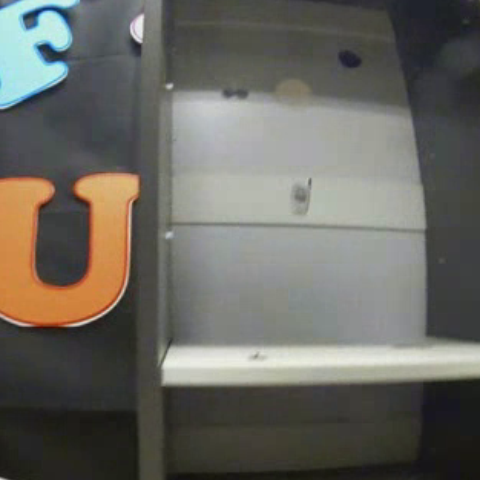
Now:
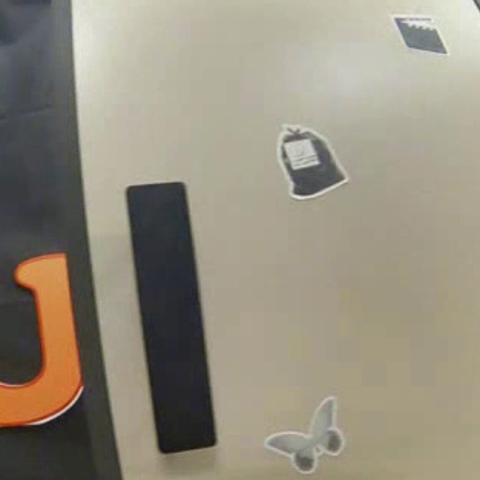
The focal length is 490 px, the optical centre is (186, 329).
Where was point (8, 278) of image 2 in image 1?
[67, 190]
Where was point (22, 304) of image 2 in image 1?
[77, 213]
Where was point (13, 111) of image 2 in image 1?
[90, 54]
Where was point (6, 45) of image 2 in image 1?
[91, 1]
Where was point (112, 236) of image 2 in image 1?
moved
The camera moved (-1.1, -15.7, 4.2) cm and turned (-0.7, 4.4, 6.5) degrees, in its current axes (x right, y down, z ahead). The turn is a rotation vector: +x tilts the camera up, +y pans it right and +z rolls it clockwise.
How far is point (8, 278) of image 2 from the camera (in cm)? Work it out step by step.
Match in image 1: (67, 190)
Lens distortion: too large to triangulate
Depth ~ 72.0 cm
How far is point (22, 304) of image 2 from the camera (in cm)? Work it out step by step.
Match in image 1: (77, 213)
Lens distortion: too large to triangulate
Depth ~ 72.1 cm
